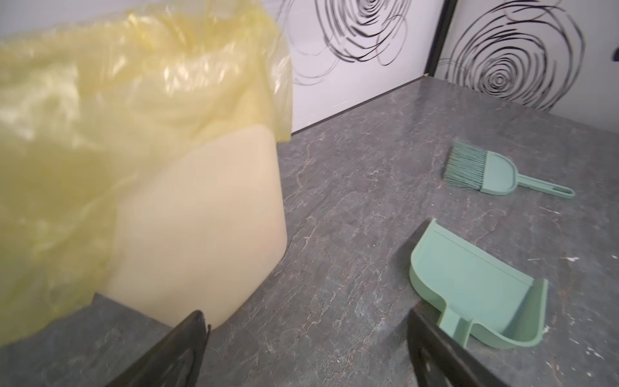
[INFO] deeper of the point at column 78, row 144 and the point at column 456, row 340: the point at column 456, row 340
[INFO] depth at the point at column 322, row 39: 520 mm
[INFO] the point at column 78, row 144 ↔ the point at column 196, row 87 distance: 53 mm
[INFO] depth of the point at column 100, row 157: 86 mm
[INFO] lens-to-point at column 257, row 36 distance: 135 mm
